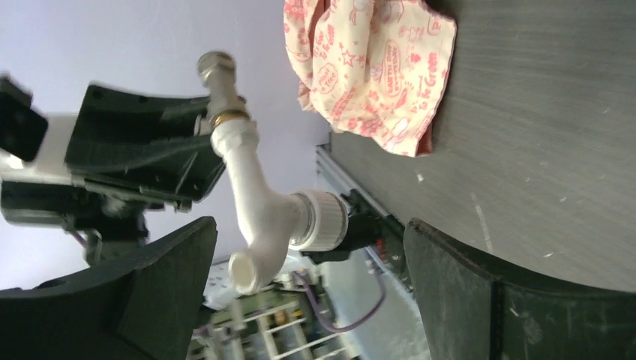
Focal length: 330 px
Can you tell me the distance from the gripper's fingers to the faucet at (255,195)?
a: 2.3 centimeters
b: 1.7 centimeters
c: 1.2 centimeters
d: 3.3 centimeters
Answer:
d
